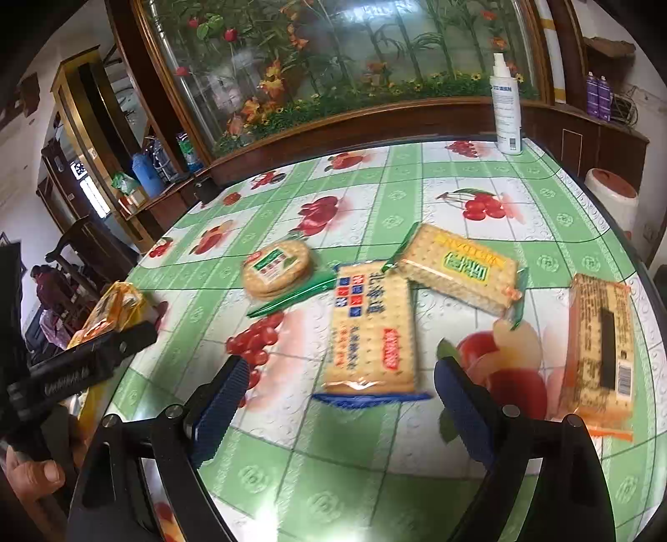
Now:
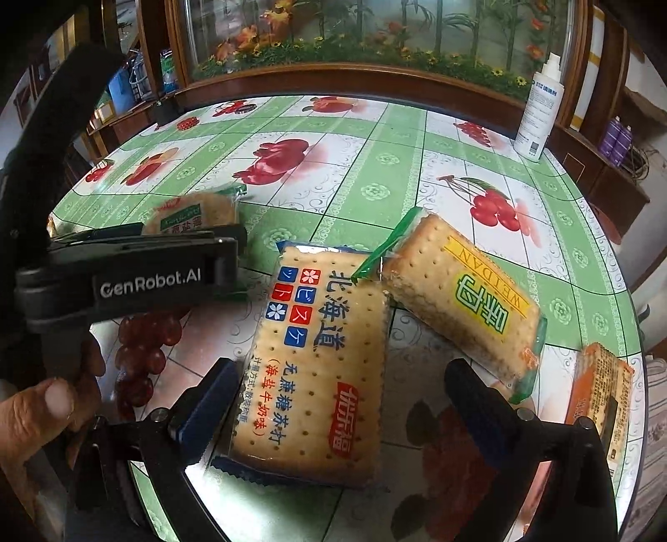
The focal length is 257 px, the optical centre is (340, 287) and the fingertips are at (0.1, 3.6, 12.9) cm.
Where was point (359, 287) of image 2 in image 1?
[388, 277]
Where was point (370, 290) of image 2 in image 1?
[395, 278]
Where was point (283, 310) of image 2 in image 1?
[345, 300]
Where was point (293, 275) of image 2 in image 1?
[348, 281]
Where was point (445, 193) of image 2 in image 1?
[443, 207]
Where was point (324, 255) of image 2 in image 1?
[363, 266]
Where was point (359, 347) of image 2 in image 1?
[394, 309]
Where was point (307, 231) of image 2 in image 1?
[352, 257]
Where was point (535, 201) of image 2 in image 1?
[519, 189]
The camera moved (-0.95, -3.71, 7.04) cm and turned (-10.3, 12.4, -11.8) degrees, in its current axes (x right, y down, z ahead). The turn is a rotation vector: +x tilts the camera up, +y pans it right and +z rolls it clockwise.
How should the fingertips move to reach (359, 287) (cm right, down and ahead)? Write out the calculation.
Match in image 1: (388, 277)
Lens distortion: small
Without the rotation = (388, 277) rotated by (10.3, -12.4, 11.8) degrees = (338, 235)
Disparity in y = 235 - 287 = -52 px
Pixels from centre = 235 - 287 = -52 px
Depth = (focal length * move down - pixels from centre * move ahead) / disparity = (257 * (-3.71) - (-52) * 7.04) / (-52) = (-953.47 - (-366.08)) / (-52) = -587.39 / (-52) = 11.3 cm
Right of the camera = (x - centre x) * depth / focal length = (359 - 340) * 11.3 / 257 = 0.8 cm
Down from the camera = (y - centre y) * depth / focal length = (287 - 287) * 11.3 / 257 = 0.0 cm
Offset = (right, down, depth) - fingertips = (0.8, 0.0, 11.3) - (0.1, 3.6, 12.9) = (0.7, -3.6, -1.6) cm
Between the fingers? no
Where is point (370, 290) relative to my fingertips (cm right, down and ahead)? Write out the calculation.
Match in image 1: (395, 278)
Lens distortion: small
Without the rotation = (395, 278) rotated by (10.3, -12.4, 11.8) degrees = (345, 238)
Disparity in y = 238 - 290 = -52 px
Pixels from centre = 238 - 287 = -49 px
Depth = (focal length * move down - pixels from centre * move ahead) / disparity = (257 * (-3.71) - (-49) * 7.04) / (-52) = (-953.47 - (-344.96)) / (-52) = -608.51 / (-52) = 11.7 cm
Right of the camera = (x - centre x) * depth / focal length = (370 - 340) * 11.7 / 257 = 1.4 cm
Down from the camera = (y - centre y) * depth / focal length = (290 - 287) * 11.7 / 257 = 0.1 cm
Offset = (right, down, depth) - fingertips = (1.4, 0.1, 11.7) - (0.1, 3.6, 12.9) = (1.3, -3.5, -1.2) cm
Between the fingers? no
